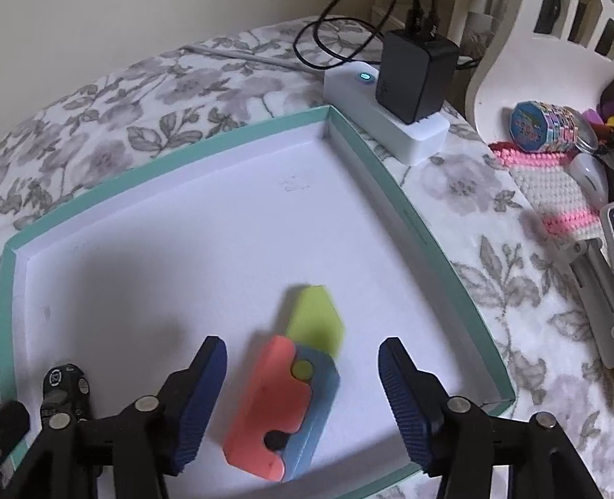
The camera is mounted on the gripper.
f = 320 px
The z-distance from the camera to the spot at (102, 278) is 7.3 inches.
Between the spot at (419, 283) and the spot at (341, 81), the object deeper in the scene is the spot at (341, 81).
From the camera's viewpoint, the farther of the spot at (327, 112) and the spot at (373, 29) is the spot at (373, 29).
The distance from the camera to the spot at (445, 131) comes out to 8.7 inches.
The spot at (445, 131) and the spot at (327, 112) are 3.7 inches apart.
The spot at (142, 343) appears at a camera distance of 6.6 inches.
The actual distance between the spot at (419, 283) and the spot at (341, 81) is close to 7.1 inches.
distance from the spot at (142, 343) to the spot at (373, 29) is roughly 18.5 inches
